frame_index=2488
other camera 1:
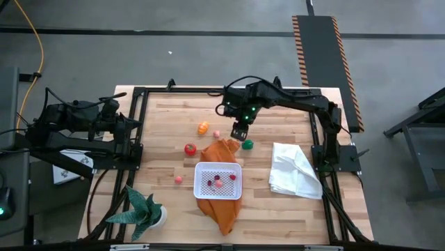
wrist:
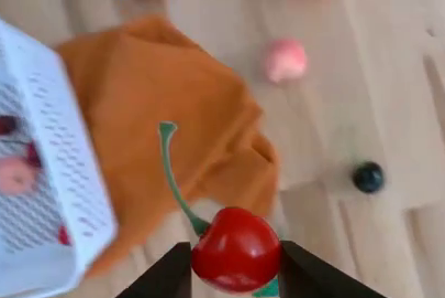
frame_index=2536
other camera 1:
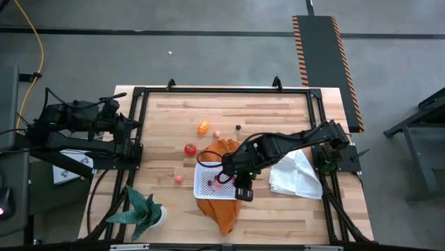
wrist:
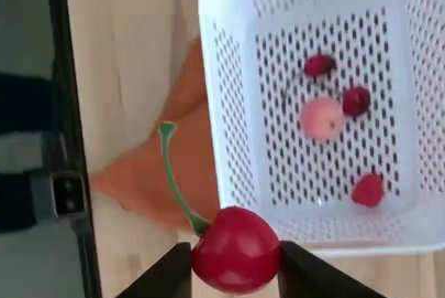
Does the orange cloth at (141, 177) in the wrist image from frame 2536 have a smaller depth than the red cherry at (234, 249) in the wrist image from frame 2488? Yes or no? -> no
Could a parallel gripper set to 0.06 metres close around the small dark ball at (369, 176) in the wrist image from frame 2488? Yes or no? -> yes
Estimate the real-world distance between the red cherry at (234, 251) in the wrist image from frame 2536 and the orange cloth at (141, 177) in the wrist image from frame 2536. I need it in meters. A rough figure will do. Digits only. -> 0.24
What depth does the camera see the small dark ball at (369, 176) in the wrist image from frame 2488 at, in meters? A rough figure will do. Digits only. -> 0.27
